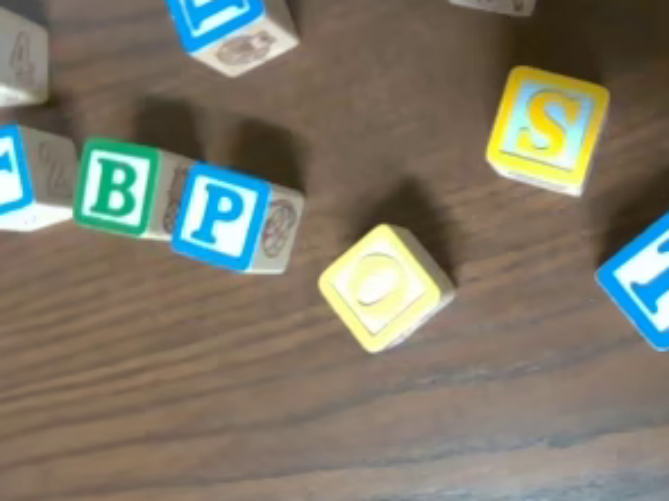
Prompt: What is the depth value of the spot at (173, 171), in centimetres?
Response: 26.3 cm

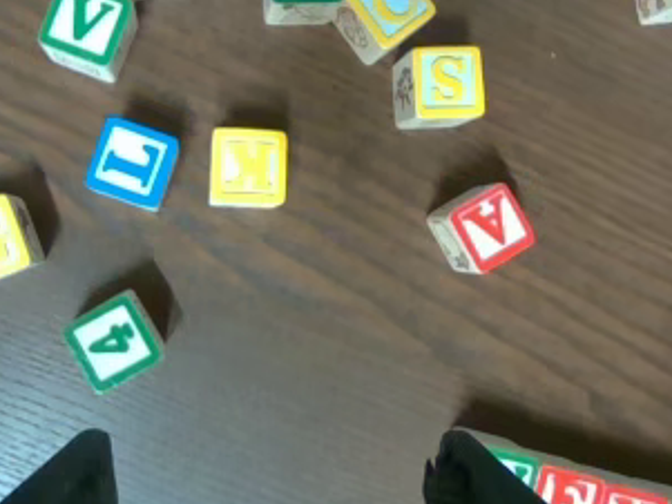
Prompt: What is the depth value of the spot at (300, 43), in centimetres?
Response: 32.4 cm

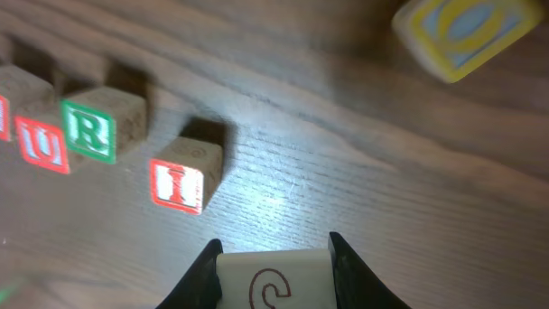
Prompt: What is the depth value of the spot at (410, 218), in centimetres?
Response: 17.2 cm

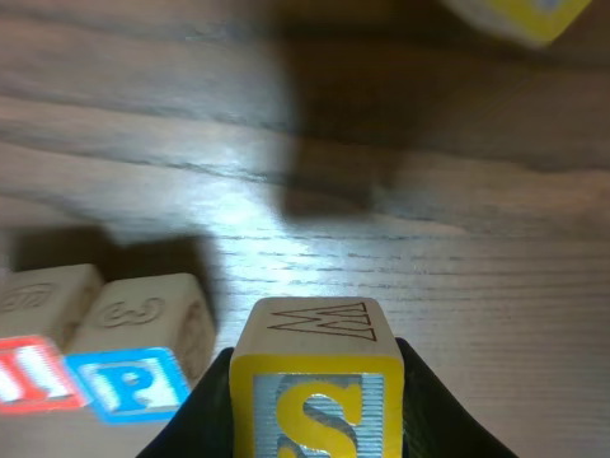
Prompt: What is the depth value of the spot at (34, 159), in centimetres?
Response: 10.9 cm

